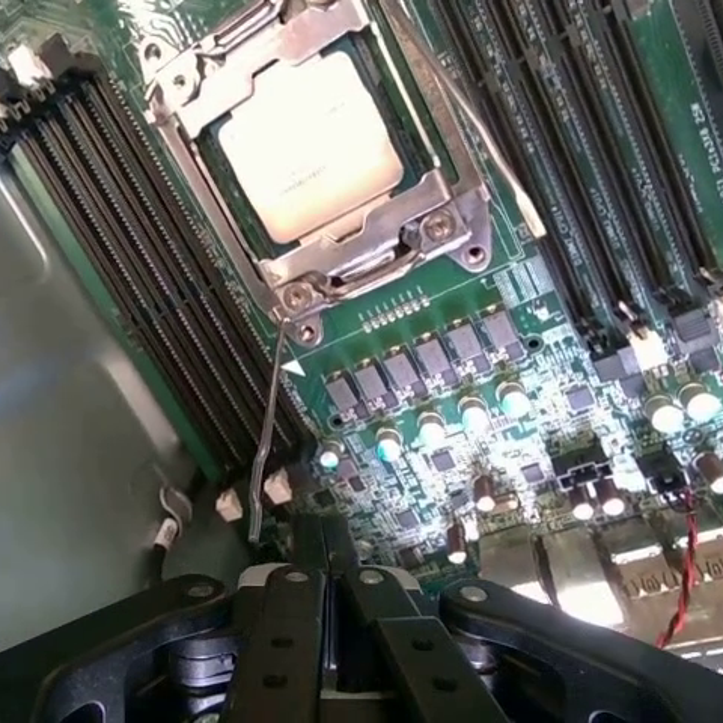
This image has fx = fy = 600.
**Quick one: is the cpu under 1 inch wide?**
no

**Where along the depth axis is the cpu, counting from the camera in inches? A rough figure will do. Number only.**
6

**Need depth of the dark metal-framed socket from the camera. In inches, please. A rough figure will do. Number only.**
6

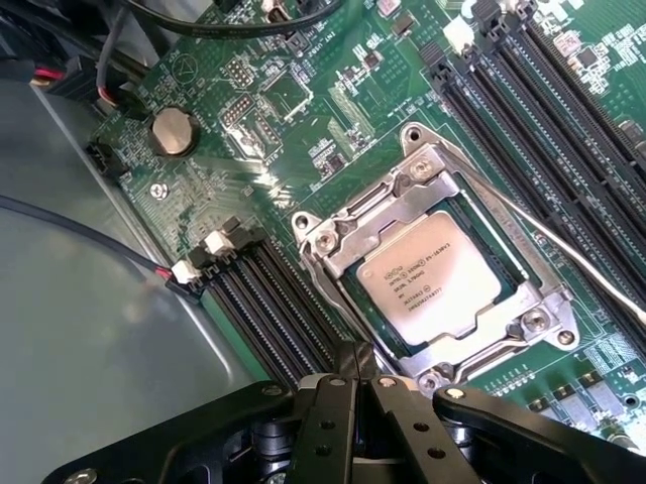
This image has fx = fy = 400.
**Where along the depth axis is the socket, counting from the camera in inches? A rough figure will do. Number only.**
6

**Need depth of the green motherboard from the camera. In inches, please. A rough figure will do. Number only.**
6

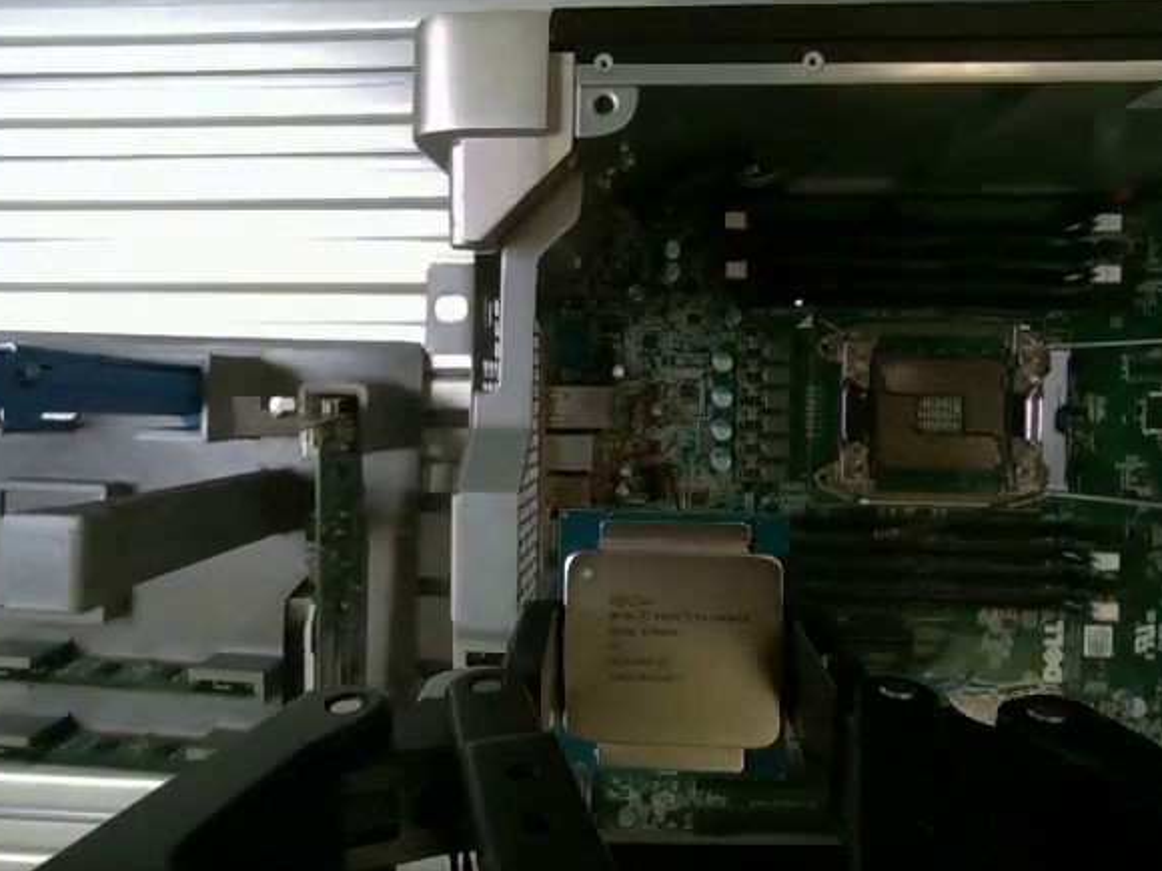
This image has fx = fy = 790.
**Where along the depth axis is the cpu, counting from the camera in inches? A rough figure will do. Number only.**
5

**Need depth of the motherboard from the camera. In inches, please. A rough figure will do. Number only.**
13

